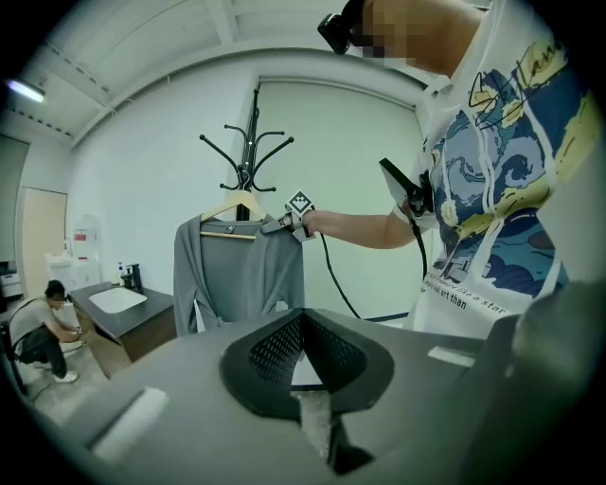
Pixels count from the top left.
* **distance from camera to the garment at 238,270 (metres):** 0.47
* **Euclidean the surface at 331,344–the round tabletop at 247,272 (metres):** Not in frame.
